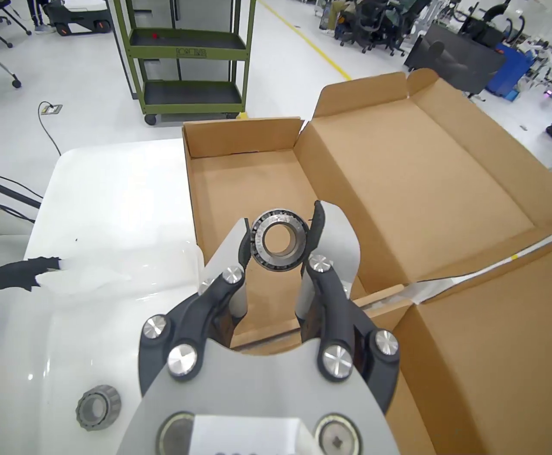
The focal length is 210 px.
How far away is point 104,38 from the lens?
2048 millimetres

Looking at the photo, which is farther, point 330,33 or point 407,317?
point 330,33

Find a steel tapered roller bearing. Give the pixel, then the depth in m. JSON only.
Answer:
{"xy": [278, 244], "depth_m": 0.296}

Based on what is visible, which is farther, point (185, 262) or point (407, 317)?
point (185, 262)

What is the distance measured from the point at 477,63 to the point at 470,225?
3.403m

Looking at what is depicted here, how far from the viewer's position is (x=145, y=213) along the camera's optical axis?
0.305 metres

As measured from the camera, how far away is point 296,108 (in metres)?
1.680

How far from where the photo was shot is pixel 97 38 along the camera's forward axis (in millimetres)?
2044

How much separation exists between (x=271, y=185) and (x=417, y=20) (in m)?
4.915

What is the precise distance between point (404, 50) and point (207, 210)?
4741 mm

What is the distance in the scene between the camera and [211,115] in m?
1.445

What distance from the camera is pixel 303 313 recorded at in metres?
0.094

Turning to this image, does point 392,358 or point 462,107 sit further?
point 462,107

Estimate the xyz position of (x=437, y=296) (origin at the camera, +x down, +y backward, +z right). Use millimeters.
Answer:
(73, -192, 163)

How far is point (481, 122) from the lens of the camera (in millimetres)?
291

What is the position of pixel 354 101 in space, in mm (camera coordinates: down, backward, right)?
(-215, -361, 151)

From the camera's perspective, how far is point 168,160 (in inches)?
14.37

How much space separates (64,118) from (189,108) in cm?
84.8
